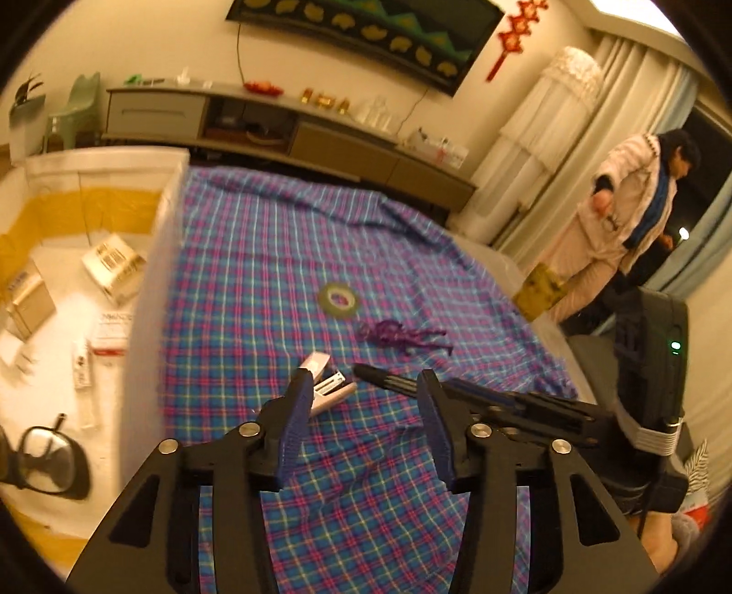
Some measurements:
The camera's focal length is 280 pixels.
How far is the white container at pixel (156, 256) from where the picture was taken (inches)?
Estimated at 5.1 in.

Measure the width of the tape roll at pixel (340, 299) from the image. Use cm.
Probably around 4.9 cm.

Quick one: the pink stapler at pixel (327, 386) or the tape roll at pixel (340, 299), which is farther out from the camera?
Farther: the tape roll

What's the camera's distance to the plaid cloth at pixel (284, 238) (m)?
It's roughly 0.367 m from the lens.

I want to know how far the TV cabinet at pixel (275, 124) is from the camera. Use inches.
Looks like 53.6 in.

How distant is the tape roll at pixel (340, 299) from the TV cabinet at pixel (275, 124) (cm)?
Just about 154.7 cm.

